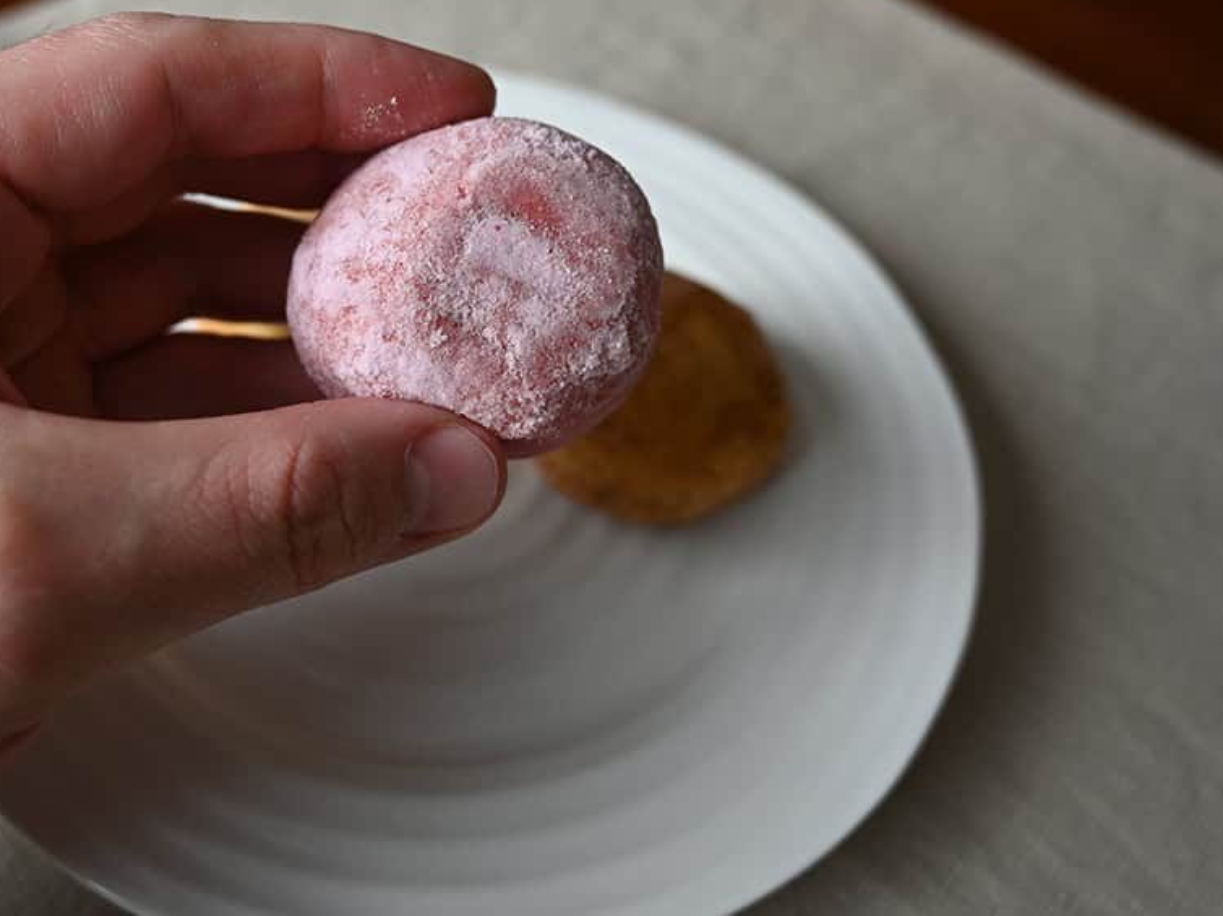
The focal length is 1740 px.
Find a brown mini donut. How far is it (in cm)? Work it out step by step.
Pixel: (685, 419)
Endpoints: (612, 514), (758, 325)
Size in the image = √((758 - 612)² + (514 - 325)²) = 239 px
Real size ≈ 4.0 cm
Depth = focal length · real size / size in the image = 1740 · 4.0 / 239 = 29.1 cm
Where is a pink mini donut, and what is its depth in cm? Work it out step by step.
Pixel: (485, 281)
Endpoints: (294, 276), (656, 284)
Size in the image = √((656 - 294)² + (284 - 276)²) = 362 px
Real size ≈ 5.1 cm
Depth = focal length · real size / size in the image = 1740 · 5.1 / 362 = 24.5 cm
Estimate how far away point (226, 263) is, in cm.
30.0
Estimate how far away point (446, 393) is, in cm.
23.9
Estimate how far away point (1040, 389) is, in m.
0.33
